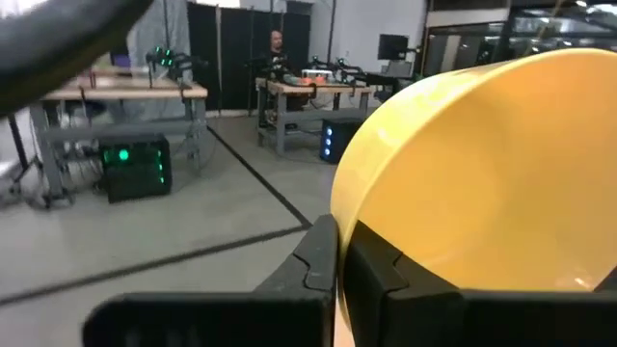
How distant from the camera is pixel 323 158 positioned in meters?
3.655

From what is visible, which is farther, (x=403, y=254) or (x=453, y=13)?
(x=453, y=13)

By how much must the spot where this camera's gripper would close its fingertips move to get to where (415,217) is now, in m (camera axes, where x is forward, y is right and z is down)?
(0.034, 0.038, 0.000)

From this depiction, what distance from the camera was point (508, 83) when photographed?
11.4 centimetres

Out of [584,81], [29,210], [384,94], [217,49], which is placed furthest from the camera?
[217,49]

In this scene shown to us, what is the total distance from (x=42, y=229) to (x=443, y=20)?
5128mm

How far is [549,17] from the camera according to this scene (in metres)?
3.479

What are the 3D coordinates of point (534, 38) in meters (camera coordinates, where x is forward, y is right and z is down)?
(3.627, 2.632, -1.626)

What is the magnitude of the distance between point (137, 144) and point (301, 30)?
9.641 feet

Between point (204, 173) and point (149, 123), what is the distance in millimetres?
702

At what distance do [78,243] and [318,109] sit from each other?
2699mm

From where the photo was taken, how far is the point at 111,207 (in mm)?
2371

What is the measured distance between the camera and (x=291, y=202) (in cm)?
266.7

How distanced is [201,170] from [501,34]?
3993 millimetres

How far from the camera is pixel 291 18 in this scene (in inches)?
168.14

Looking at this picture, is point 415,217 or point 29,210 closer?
point 415,217

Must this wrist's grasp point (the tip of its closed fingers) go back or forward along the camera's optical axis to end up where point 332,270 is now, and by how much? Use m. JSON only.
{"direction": "back", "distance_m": 0.042}

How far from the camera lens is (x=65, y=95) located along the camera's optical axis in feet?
7.109

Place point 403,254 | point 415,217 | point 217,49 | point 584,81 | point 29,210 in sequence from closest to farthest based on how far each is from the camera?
point 403,254
point 584,81
point 415,217
point 29,210
point 217,49

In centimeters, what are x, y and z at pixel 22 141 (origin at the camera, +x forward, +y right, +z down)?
(247.0, -230.2, -28.2)

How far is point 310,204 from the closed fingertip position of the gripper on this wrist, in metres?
2.555

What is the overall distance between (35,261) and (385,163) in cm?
240.2

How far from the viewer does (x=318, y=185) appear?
118.84 inches

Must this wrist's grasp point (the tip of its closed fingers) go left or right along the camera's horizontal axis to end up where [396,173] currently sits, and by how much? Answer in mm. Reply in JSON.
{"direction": "right", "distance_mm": 26}

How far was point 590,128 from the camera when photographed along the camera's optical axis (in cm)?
11.9

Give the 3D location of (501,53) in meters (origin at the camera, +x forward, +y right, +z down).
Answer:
(3.934, 2.434, -1.565)

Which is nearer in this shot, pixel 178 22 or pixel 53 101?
pixel 53 101
